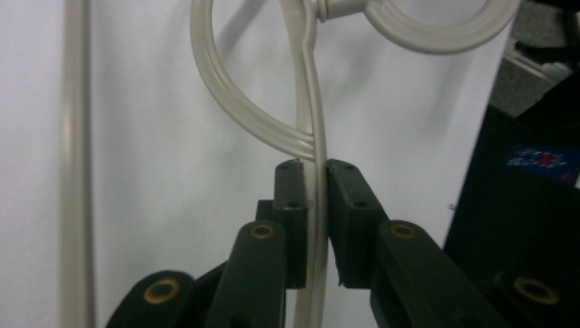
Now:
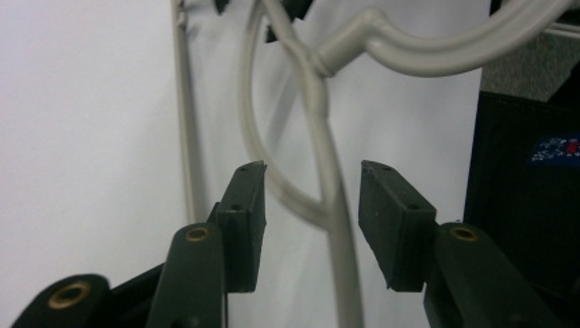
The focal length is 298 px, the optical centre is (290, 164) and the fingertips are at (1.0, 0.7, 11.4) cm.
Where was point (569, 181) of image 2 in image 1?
[539, 189]
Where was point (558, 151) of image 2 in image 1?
[533, 160]
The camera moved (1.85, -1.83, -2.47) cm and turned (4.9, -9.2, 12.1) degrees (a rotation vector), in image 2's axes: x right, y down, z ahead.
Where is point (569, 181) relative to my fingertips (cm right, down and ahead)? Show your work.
In image 1: (539, 189)
Lens distortion: small
With the camera's turn undone = (539, 189) rotated by (-4.9, 9.2, -12.1) degrees = (637, 153)
Shift in x = 637 - 569 = 68 px
Pixels from centre = 637 - 290 = 347 px
Depth = (focal length * move right - pixels from centre * move ahead) / shift = (298 * 1.85 - 347 * (-2.47)) / 68 = (551.3 - (-857.09)) / 68 = 1408.39 / 68 = 20.7 cm
Right of the camera ≈ 19.6 cm
Down from the camera ≈ 1.2 cm
From the fingertips = (right, down, depth) - fingertips = (19.6, 1.2, 20.7) - (1.0, 0.7, 11.4) = (18.6, 0.5, 9.3) cm
Between the fingers? no
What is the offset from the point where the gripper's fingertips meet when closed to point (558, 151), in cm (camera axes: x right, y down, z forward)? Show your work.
In image 1: (533, 160)
Lens distortion: small
With the camera's turn undone = (533, 160) rotated by (-4.9, 9.2, -12.1) degrees = (619, 122)
Shift in x = 619 - 558 = 61 px
Pixels from centre = 619 - 290 = 329 px
Depth = (focal length * move right - pixels from centre * move ahead) / shift = (298 * 1.85 - 329 * (-2.47)) / 61 = (551.3 - (-812.63)) / 61 = 1363.93 / 61 = 22.4 cm
Right of the camera ≈ 20.4 cm
Down from the camera ≈ -1.0 cm
From the fingertips = (right, down, depth) - fingertips = (20.4, -1.0, 22.4) - (1.0, 0.7, 11.4) = (19.4, -1.7, 11.0) cm
Between the fingers? no
